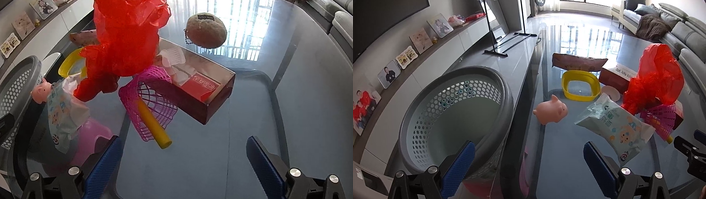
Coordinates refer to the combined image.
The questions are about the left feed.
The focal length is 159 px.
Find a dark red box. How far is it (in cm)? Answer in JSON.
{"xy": [198, 89], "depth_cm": 14.5}
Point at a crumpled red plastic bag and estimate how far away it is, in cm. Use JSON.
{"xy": [126, 38], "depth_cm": 11.2}
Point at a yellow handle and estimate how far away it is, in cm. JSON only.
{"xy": [154, 126], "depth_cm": 14.9}
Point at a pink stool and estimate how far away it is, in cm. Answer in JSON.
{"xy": [90, 141], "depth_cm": 16.0}
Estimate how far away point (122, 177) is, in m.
0.137
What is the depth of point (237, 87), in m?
0.192
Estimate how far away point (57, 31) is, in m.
0.824
